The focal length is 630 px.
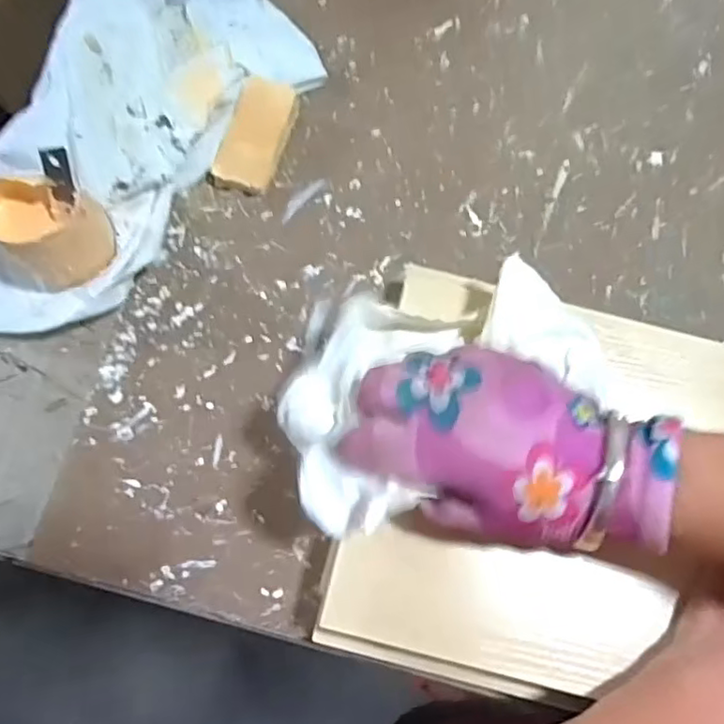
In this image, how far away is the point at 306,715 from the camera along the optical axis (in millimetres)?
1178

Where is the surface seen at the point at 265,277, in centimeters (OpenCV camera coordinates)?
(-6.3, -5.5, 41.4)

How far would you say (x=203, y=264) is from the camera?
16.39 inches

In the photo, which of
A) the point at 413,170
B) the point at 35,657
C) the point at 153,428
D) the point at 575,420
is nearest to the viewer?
the point at 575,420

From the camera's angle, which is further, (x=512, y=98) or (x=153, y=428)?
(x=512, y=98)

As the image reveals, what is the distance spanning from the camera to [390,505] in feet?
0.91

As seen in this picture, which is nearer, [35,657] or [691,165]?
[691,165]

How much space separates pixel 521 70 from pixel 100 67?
29.3 centimetres

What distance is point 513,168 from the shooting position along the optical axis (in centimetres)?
43.6

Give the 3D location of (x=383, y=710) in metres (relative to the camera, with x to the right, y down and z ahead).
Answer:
(0.038, 0.629, 1.107)

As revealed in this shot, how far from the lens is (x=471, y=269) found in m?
0.41

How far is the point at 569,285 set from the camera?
16.18 inches

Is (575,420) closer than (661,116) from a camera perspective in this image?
Yes

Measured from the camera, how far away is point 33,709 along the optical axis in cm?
124.5

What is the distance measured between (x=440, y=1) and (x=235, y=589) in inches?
17.17

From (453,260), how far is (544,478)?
0.644 ft

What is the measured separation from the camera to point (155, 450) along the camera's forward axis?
1.260 feet

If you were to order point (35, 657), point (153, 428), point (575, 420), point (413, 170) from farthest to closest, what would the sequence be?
1. point (35, 657)
2. point (413, 170)
3. point (153, 428)
4. point (575, 420)

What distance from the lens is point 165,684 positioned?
127.3cm

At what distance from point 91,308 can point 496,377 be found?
0.840 feet

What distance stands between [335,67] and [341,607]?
0.36 metres

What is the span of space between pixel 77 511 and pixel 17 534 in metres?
0.04

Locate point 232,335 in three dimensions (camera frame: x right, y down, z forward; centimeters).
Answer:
(-8.3, -1.7, 40.3)
